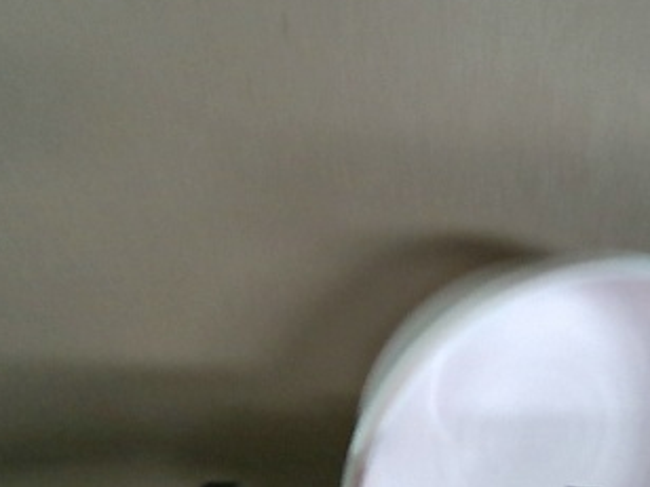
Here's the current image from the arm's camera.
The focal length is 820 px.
depth of the point at x=241, y=426
Tell me briefly. Roughly 0.219 m.
What depth does the camera see the point at x=402, y=226 at? Tell me briefly. Roughly 0.215 m.
From the point at x=127, y=325, how far is the point at x=402, y=226? Answer in a sentence. My estimate is 0.073 m.
